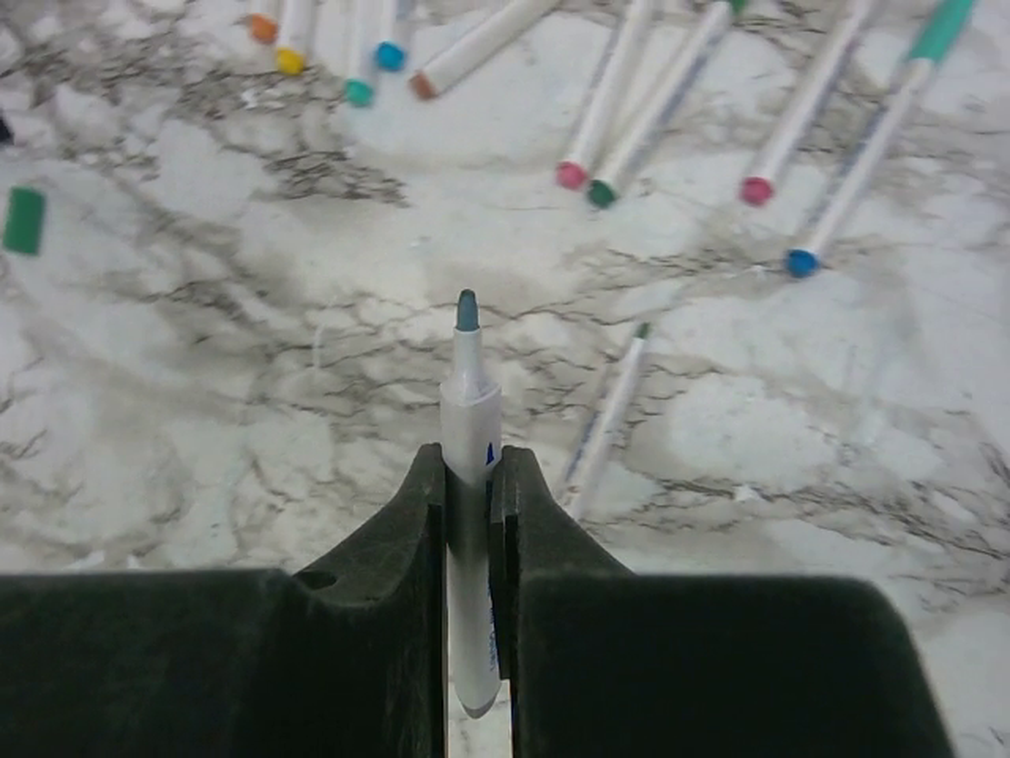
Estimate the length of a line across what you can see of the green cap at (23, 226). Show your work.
Physical span ≈ 3.0 cm
Opposite edges: (20, 251), (29, 189)
Span in pixels = √((29 - 20)² + (251 - 189)²) = 63 px
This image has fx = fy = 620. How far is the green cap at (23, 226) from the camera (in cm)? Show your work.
Depth = focal length × physical span / span in pixels = 620 × 3.0 / 63 = 29.5 cm
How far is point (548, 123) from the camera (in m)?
0.265
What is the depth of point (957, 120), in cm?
24.5
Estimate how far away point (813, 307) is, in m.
0.251
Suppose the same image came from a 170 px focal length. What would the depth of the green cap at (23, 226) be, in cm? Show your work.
Depth = focal length × physical span / span in pixels = 170 × 3.0 / 63 = 8.1 cm
